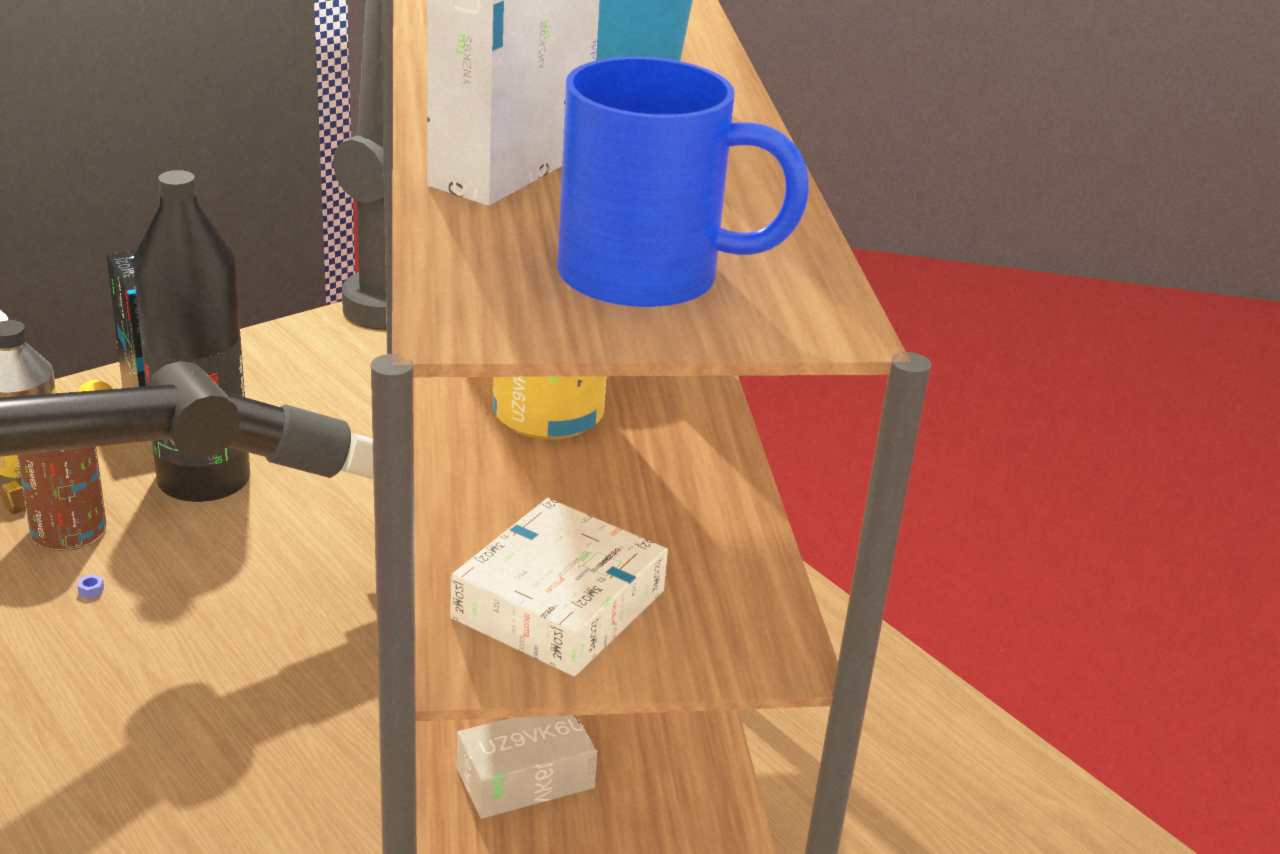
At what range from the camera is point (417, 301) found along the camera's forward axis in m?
0.691

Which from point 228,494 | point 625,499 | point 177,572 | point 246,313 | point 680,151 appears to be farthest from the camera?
point 246,313

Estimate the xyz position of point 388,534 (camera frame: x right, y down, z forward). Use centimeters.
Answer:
(-10.6, 4.5, 67.9)

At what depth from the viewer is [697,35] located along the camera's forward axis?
3.335ft

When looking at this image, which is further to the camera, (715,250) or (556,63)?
(556,63)

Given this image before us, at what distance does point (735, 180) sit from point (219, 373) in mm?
766

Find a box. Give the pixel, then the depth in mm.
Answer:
(525, 762), 938 mm

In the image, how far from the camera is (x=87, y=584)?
54.88 inches

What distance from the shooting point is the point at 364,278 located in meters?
1.808

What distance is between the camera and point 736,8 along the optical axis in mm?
3749

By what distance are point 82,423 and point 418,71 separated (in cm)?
43.6

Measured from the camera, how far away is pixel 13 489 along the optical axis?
4.817 ft

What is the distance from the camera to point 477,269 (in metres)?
0.721

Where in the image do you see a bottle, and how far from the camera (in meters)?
(190, 326), 1.416 meters

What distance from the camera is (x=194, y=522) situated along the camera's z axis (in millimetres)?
1487

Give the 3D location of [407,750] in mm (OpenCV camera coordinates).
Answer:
(-108, 151, 748)

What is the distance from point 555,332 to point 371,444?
0.676 meters

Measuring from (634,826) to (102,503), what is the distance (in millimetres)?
716

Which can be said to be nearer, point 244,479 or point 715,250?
point 715,250
